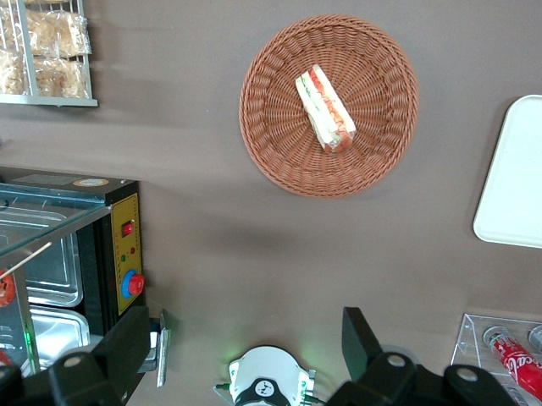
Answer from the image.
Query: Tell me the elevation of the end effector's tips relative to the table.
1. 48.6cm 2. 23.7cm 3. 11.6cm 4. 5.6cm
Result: 1. 48.6cm
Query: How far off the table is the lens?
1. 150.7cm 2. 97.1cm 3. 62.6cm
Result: 3. 62.6cm
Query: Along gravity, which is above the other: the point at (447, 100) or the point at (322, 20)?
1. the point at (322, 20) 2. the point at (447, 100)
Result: 1. the point at (322, 20)
